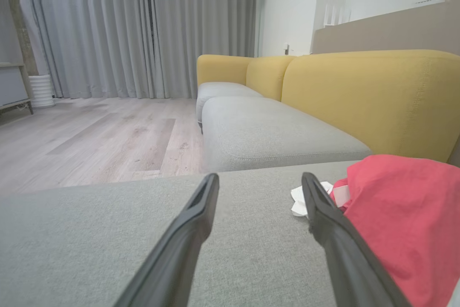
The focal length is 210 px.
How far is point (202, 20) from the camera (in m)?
2.98
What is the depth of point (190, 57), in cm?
313.3
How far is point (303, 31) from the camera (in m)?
1.85
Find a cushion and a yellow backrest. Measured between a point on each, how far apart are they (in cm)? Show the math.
Cushion: at (261, 134), depth ≈ 71.1 cm
Yellow backrest: at (394, 96), depth ≈ 70.9 cm
Gap in the image plane ≈ 47.8 cm
Depth gap = 71.1 − 70.9 = 0.2 cm
Straight-line distance = √(gap in the image plane² + depth gap²) = √(47.8² + 0.2²) = 47.8 cm
